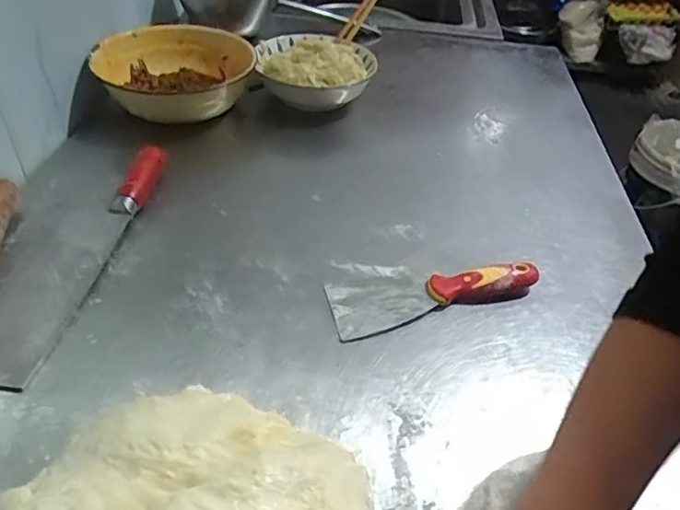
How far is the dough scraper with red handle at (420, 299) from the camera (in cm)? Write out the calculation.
Edge pixels: (332, 316), (533, 263)
Real size ≈ 19.8 cm
Size in the image = √((533 - 332)² + (316 - 263)²) = 208 px
Focal length ≈ 560 px
Distance from the camera = focal length · real size / size in the image = 560 · 19.8 / 208 = 53.3 cm
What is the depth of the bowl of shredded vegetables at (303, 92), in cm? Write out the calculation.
Edge pixels: (255, 68), (377, 68)
Real size ≈ 17.7 cm
Size in the image = 377 - 255 = 122 px
Distance from the camera = focal length · real size / size in the image = 560 · 17.7 / 122 = 81.2 cm
